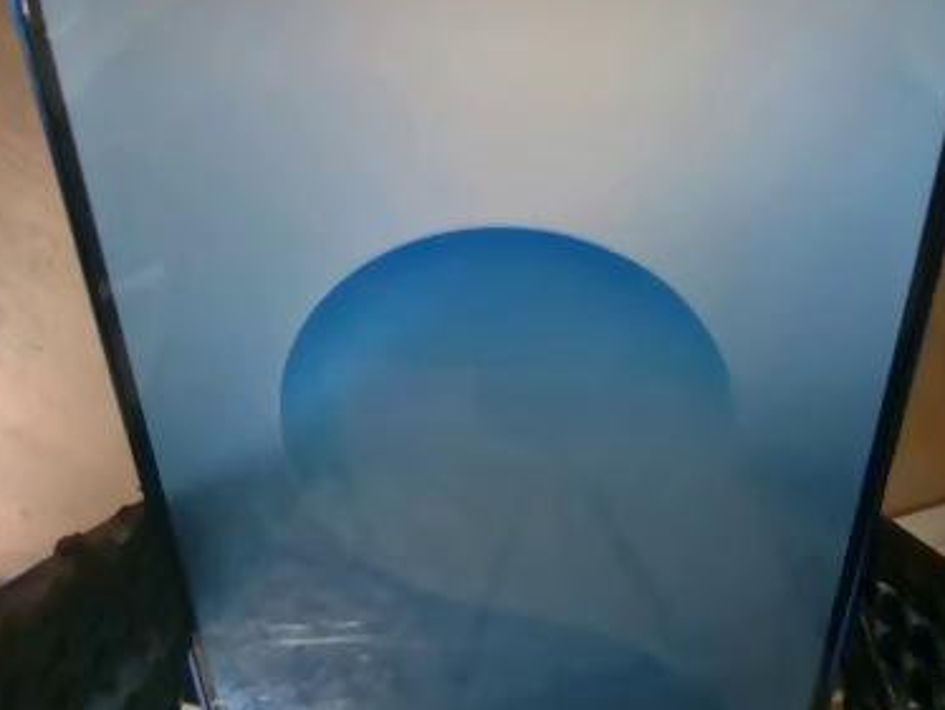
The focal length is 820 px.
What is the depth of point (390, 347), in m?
0.075
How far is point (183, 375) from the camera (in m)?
0.076
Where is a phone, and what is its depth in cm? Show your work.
Location: (509, 132)
Edge pixels: (92, 291), (931, 291)
Apparent size = 931 − 92 = 839 px
True size ≈ 7.4 cm
Distance from the camera = focal length × true size / apparent size = 820 × 7.4 / 839 = 7.2 cm
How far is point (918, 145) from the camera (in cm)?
6.6
